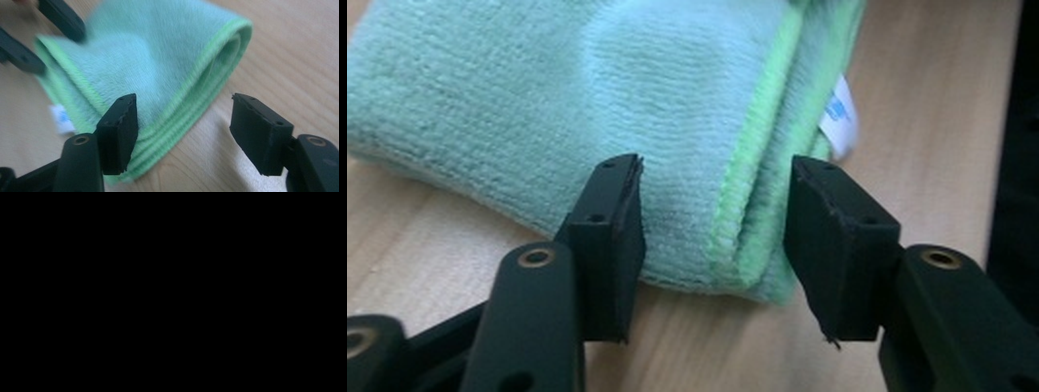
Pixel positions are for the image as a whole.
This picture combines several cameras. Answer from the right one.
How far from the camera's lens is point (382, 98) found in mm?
98

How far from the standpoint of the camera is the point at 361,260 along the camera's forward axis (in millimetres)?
101

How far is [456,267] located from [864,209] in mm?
96

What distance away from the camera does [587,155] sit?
106mm

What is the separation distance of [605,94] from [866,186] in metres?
0.087

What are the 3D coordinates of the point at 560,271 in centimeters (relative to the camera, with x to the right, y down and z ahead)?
(-2.1, 1.2, 6.6)

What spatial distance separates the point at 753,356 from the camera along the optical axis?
110 millimetres

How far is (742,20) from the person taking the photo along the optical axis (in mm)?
122

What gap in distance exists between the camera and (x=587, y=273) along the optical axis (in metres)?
0.073

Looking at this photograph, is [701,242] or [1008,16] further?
[1008,16]

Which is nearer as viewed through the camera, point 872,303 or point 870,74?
point 872,303

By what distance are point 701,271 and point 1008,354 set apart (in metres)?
0.063

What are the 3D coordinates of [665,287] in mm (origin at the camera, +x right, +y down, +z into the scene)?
(-7, 24, 109)

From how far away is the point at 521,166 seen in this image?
0.350 feet

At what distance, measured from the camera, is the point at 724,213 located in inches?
3.94

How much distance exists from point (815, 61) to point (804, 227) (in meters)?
0.066

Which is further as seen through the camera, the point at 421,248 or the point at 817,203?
the point at 421,248
